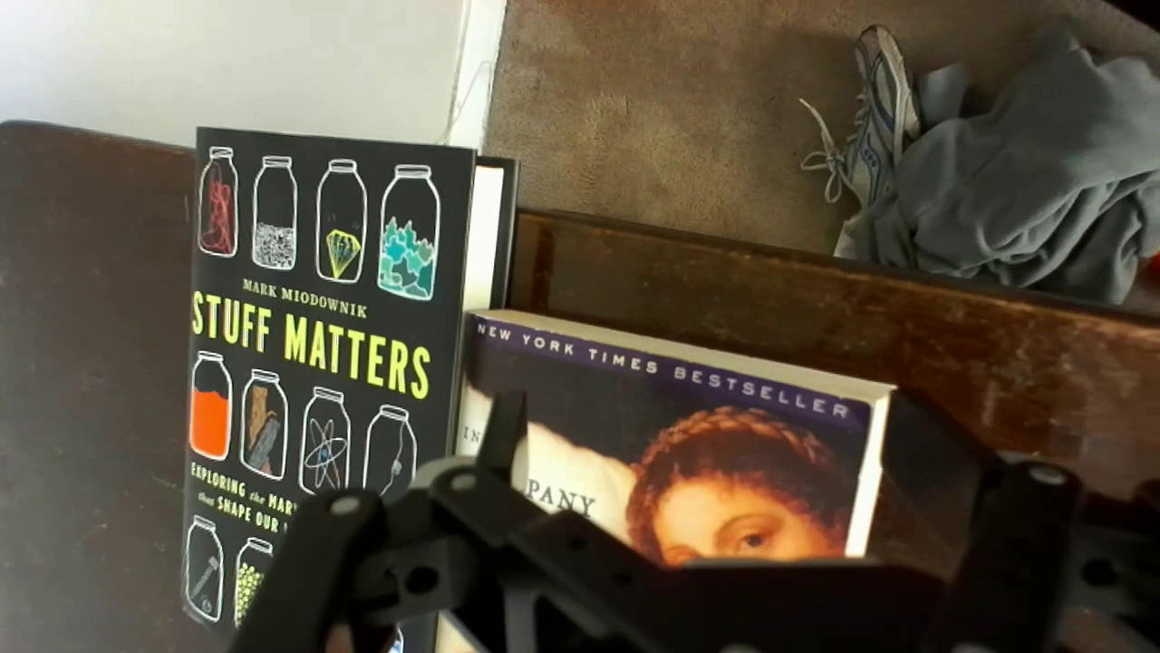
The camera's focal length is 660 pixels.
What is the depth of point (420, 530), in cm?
11.1
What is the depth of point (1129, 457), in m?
0.166
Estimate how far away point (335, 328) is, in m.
0.248
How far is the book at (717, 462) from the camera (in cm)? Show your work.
Actual span ≈ 13.2 cm
Opposite edges: (460, 412), (876, 494)
Span in pixels = √((876 − 460)² + (494 − 412)²) = 424 px
Depth = focal length × actual span / span in pixels = 660 × 13.2 / 424 = 20.5 cm
